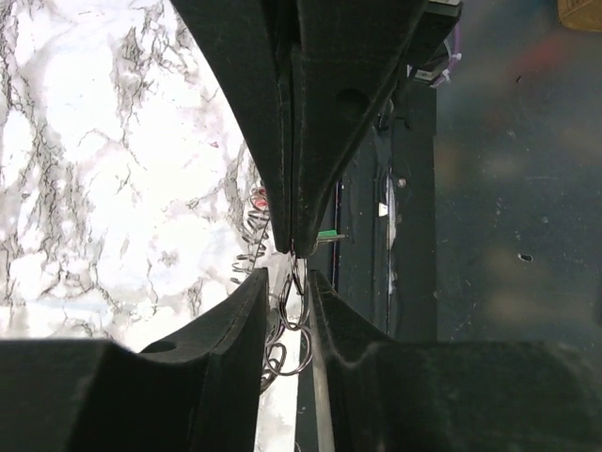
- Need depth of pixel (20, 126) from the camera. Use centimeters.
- Pixel (20, 126) sits about 35.0 centimeters away.
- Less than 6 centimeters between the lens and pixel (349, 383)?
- yep
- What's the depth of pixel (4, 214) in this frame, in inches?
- Maybe 13.2 inches.
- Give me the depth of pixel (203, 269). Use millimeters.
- Roughly 373 millimeters from the viewpoint.
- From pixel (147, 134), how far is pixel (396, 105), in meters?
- Around 0.295 meters.
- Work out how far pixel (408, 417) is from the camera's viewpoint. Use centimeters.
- That's 2.9 centimeters.
